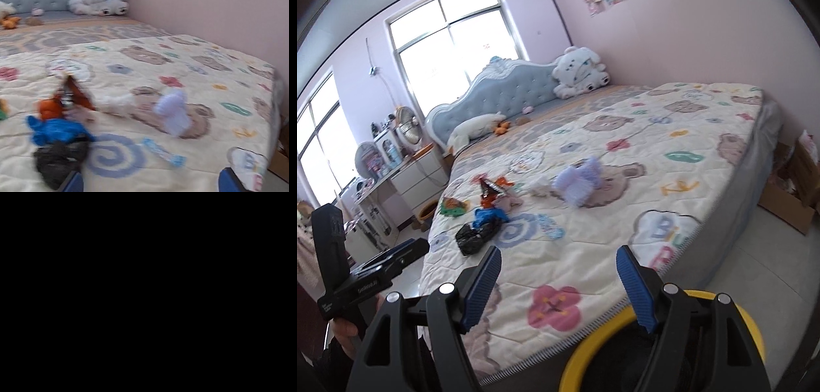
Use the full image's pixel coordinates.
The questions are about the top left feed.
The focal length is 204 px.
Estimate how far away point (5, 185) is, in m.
0.21
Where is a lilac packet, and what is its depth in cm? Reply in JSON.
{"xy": [174, 109], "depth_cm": 39.8}
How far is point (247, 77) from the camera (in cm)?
102.4
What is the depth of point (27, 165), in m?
0.25
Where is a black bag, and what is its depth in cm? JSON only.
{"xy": [59, 159], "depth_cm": 23.4}
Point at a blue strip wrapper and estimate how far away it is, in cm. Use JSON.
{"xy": [164, 152], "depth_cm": 35.6}
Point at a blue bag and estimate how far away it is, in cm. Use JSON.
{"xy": [56, 131], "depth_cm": 29.1}
